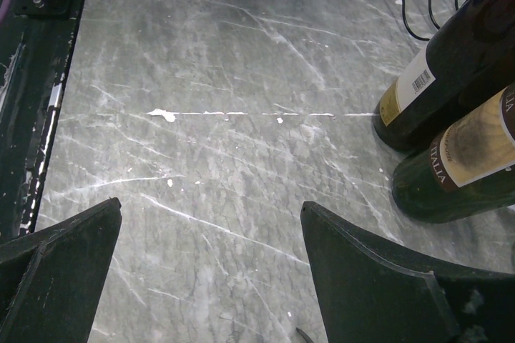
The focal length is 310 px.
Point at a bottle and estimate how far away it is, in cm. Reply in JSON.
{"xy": [456, 180], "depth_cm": 23.6}
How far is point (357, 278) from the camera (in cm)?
8.8
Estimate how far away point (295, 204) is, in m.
0.320
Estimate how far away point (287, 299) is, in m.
0.288
